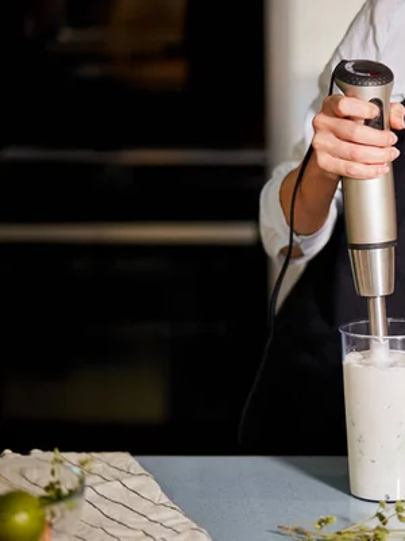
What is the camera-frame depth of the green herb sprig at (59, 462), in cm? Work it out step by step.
Opposite edges: (58, 450), (44, 504)
Physical span across the line of sight ≈ 5.4 cm
Apparent span = √((58 − 44)² + (504 − 450)²) = 56 px
Focal length ≈ 1670 px
Distance from the camera = focal length × physical span ÷ apparent span = 1670 × 5.4 ÷ 56 = 161.0 cm
